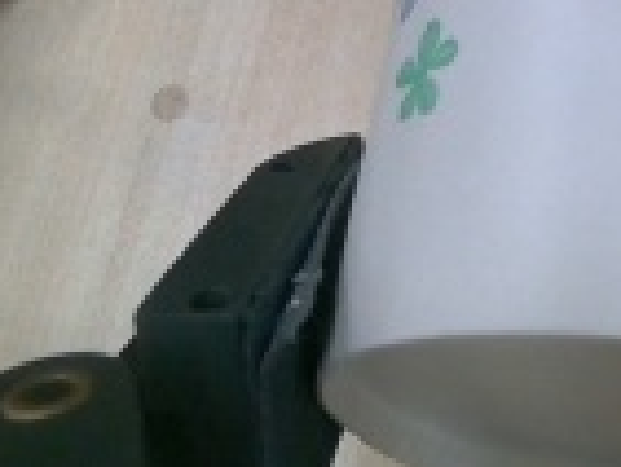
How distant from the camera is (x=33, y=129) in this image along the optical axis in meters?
0.174

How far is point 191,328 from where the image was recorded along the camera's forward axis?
6.8 centimetres

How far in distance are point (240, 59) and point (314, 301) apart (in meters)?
0.105

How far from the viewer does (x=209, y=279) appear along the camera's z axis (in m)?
0.073

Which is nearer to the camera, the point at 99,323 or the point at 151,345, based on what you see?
the point at 151,345

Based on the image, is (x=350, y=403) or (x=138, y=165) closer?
(x=350, y=403)

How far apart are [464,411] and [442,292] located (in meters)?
0.016

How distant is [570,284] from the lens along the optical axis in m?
0.055

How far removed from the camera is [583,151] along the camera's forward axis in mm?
58

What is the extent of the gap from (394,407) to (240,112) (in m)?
0.102

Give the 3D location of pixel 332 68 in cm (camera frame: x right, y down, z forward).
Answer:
(0.4, -2.9, 17.0)

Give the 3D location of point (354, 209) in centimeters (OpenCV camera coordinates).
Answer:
(0.4, -0.2, 7.6)

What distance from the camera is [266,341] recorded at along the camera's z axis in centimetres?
7.1

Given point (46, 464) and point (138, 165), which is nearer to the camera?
point (46, 464)

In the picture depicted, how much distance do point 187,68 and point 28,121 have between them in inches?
1.05

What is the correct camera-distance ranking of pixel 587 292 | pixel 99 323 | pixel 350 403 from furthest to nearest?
1. pixel 99 323
2. pixel 350 403
3. pixel 587 292

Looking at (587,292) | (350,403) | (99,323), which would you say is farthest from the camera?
(99,323)

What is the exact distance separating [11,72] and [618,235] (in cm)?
14.2

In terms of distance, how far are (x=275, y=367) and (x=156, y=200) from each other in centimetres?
10.2

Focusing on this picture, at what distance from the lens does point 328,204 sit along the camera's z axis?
3.21 inches

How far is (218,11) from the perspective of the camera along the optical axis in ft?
0.576

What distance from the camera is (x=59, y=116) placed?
17.4 centimetres

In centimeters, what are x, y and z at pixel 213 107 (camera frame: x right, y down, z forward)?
(-1.6, -2.2, 17.1)
